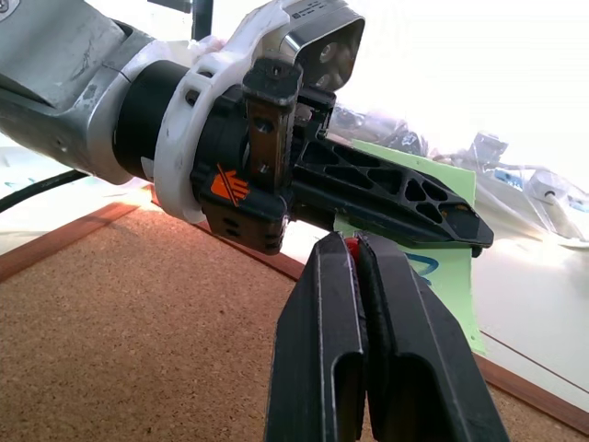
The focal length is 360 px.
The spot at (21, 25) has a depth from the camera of 11.5 centimeters.
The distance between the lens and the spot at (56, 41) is 12.2 centimeters.
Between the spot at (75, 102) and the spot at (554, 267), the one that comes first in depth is the spot at (75, 102).
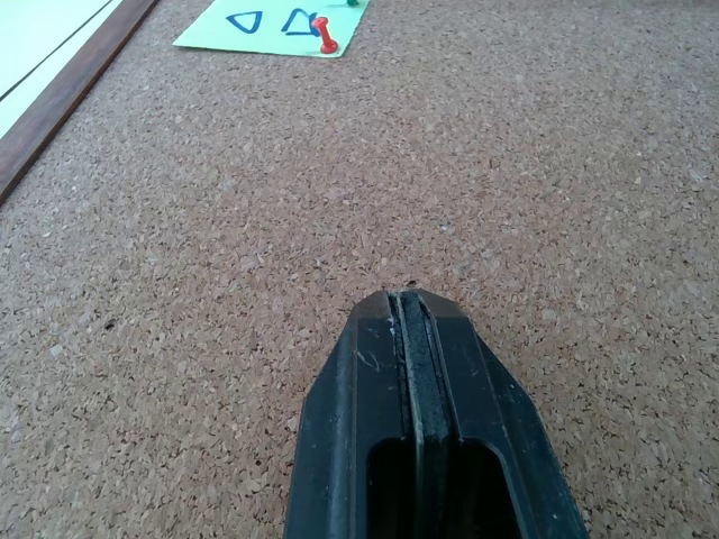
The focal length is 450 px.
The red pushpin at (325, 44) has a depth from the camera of 18.0 centimeters.
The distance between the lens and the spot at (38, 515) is 8.7 centimeters.
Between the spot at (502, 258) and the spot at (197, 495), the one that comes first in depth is the spot at (197, 495).
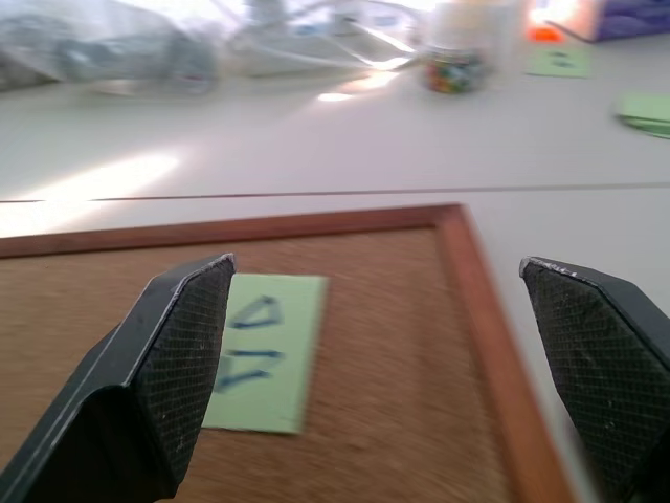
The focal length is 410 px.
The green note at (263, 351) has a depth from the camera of 17.6 centimeters.
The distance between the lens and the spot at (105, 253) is 24.2 centimeters.
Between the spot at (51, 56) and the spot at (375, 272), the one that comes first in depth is the spot at (375, 272).
